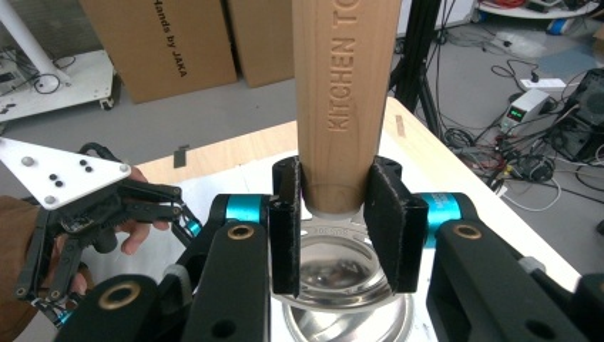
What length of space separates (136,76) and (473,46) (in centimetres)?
216.5

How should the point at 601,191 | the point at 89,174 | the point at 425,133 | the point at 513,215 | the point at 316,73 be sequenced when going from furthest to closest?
the point at 601,191 → the point at 425,133 → the point at 513,215 → the point at 89,174 → the point at 316,73

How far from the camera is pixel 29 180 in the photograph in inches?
8.65

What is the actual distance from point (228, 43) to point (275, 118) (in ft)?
1.745

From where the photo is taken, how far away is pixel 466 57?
2.016 m

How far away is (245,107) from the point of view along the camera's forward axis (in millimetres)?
1745

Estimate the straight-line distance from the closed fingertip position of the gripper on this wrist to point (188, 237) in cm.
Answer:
23.5

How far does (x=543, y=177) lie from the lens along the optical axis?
50.43 inches

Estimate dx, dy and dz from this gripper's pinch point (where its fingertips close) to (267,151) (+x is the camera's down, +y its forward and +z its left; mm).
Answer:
(-40, 443, 71)

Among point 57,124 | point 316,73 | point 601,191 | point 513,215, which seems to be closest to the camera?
point 316,73

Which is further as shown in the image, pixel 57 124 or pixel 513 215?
pixel 57 124

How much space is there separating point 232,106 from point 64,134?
91.5cm

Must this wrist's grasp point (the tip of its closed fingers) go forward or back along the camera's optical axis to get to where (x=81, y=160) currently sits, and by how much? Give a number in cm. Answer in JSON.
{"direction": "forward", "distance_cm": 12.7}

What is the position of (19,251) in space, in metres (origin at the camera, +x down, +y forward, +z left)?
(0.072, 0.275, 0.253)

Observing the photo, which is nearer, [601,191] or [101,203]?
[101,203]

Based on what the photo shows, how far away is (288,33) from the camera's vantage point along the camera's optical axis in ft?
5.634

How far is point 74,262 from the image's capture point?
25.8 centimetres

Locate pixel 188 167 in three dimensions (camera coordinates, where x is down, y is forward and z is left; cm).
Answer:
(-0.5, 54.1, 19.7)

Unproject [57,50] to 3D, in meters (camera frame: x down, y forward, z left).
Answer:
(-0.849, 2.174, 1.726)

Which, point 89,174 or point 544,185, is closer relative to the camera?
point 89,174

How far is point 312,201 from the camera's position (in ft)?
0.333

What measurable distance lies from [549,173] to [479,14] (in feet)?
5.239

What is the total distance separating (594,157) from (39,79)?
287.6 centimetres

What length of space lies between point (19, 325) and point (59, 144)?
162.2 centimetres

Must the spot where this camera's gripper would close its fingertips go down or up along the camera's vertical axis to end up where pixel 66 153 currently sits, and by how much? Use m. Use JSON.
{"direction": "up", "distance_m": 0.020}

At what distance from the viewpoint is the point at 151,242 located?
421 mm

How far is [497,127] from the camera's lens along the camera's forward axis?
5.008ft
